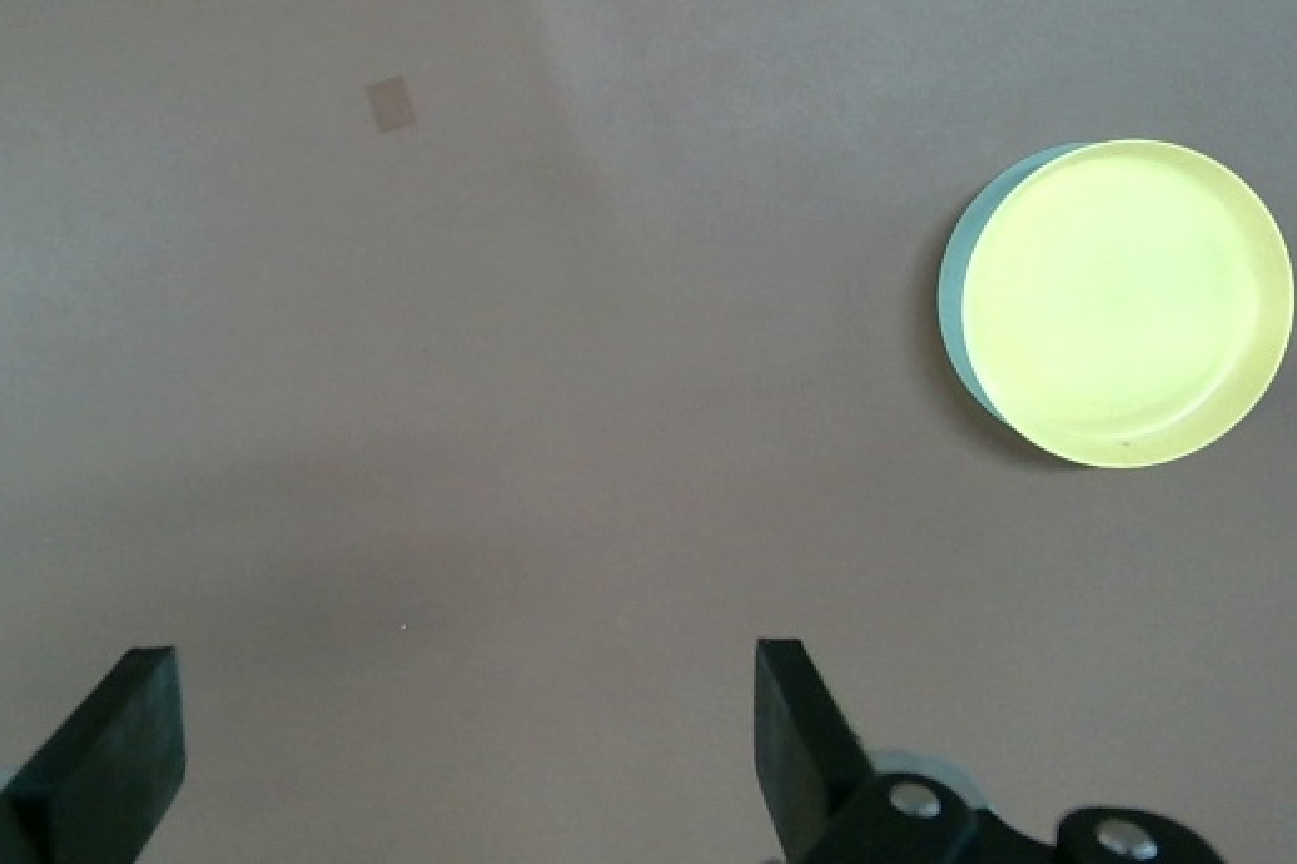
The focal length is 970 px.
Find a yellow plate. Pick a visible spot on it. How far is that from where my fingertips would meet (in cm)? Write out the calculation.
Where the fingertips would meet: at (472, 660), depth ≈ 16.4 cm
Yellow plate: at (1130, 276), depth ≈ 56.6 cm
Forward = object depth − fingertip depth = 56.6 − 16.4 = 40.2 cm
Right of the fingertips ≈ 36.1 cm
Down from the fingertips ≈ -7.2 cm
Distance = √(forward² + right² + down²) = √(40.2² + 36.1² + (-7.2)²) = 54.5 cm
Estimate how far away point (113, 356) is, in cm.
58.9
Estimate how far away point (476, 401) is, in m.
0.586
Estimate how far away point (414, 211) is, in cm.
57.9
